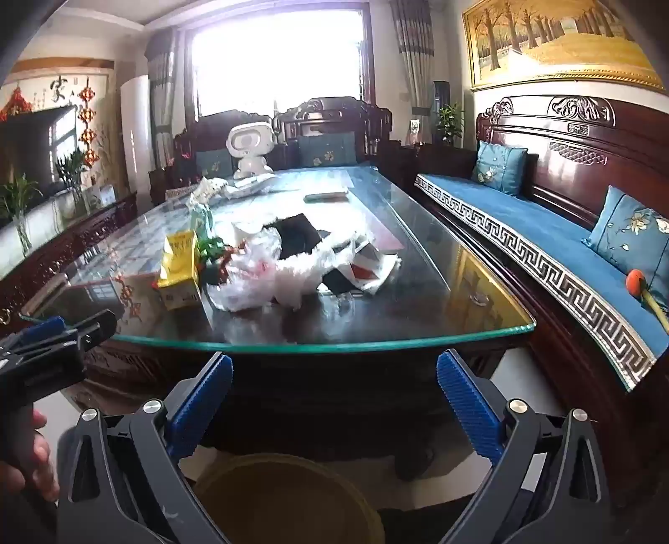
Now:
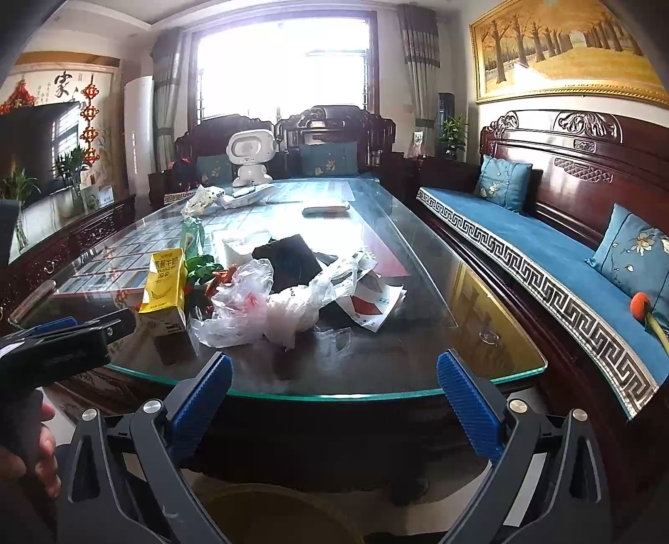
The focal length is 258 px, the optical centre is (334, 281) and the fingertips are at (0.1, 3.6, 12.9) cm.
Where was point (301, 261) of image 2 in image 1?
[305, 236]
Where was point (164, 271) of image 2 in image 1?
[178, 250]
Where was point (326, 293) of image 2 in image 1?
[328, 259]
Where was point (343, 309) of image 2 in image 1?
[344, 276]
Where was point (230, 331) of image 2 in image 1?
[243, 293]
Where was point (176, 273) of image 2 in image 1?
[190, 251]
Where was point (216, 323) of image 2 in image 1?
[230, 288]
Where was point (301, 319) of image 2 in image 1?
[306, 282]
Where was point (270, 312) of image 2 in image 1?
[279, 275]
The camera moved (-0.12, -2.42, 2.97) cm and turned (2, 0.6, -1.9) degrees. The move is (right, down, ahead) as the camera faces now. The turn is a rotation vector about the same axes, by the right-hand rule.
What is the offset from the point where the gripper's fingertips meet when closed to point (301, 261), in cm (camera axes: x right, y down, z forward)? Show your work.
Same point in image 1: (305, 236)
Lens distortion: small
Without the rotation = (305, 236) rotated by (-2, -0.6, 1.9) degrees = (304, 244)
Parallax in y = 244 - 261 = -17 px
Pixels from centre = 244 - 281 = -37 px
Depth = (focal length · move down - pixels from centre · move ahead) / parallax = (258 · (-2.42) - (-37) · 2.97) / (-17) = (-624.36 - (-109.89)) / (-17) = -514.47 / (-17) = 30.3 cm
Right of the camera = (x - centre x) · depth / focal length = (301 - 334) · 30.3 / 258 = -3.9 cm
Down from the camera = (y - centre y) · depth / focal length = (261 - 281) · 30.3 / 258 = -2.3 cm
Offset = (right, down, depth) - fingertips = (-3.9, -2.3, 30.3) - (0.1, 3.6, 12.9) = (-4.0, -5.9, 17.4) cm
Between the fingers? no
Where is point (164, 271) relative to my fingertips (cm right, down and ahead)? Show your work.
Same point in image 1: (178, 250)
Lens distortion: too large to triangulate
Depth ≈ 26.2 cm
Right of the camera ≈ -20.5 cm
Down from the camera ≈ -1.2 cm
Offset = (right, down, depth) - fingertips = (-20.5, -1.2, 26.2) - (0.1, 3.6, 12.9) = (-20.6, -4.8, 13.3) cm
Between the fingers? no
